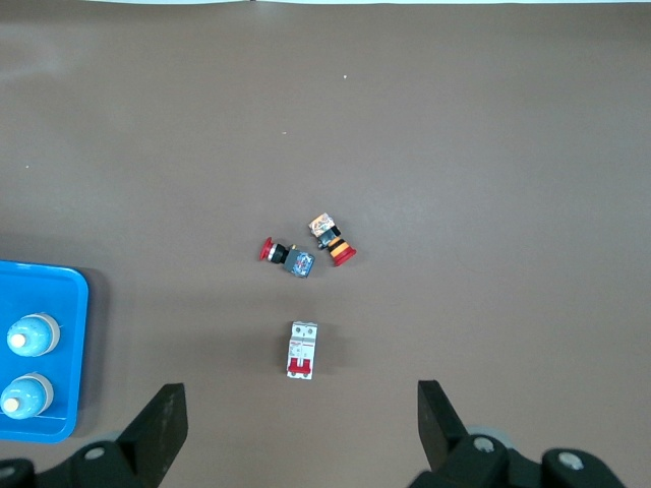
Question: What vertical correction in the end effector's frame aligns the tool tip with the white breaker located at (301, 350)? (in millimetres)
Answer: 128 down

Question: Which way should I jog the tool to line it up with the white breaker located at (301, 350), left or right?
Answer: left

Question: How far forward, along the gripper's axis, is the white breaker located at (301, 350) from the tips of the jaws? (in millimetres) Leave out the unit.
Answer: 368

